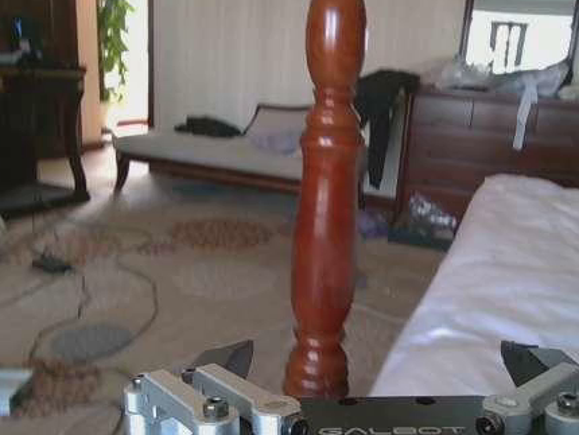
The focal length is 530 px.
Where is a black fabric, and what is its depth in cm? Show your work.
Position in the image: (205, 127)
Edges: (183, 122), (240, 131)
Span in the image = √((240 - 183)² + (131 - 122)²) = 58 px
True span ≈ 42.4 cm
Depth = focal length × true span / span in the image = 530 × 42.4 / 58 = 387.4 cm
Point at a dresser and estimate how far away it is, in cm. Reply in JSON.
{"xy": [459, 131], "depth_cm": 313.1}
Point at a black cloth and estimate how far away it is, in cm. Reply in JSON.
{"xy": [379, 88], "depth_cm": 290.0}
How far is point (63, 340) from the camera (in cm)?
170.8
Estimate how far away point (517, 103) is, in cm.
298.3
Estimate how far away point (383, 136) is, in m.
2.95
